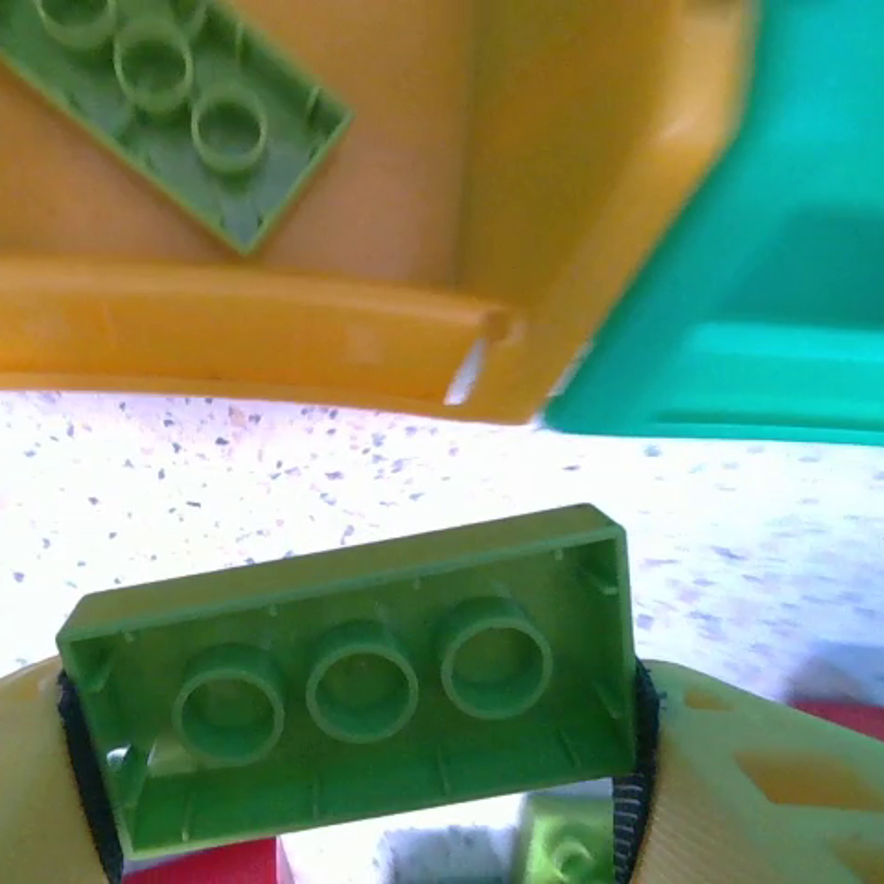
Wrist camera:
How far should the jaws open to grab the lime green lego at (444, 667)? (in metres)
About 0.03 metres.
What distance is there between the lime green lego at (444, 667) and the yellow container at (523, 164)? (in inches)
About 3 inches.
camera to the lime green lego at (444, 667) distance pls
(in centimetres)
About 8 centimetres.
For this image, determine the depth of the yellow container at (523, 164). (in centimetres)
About 12 centimetres.
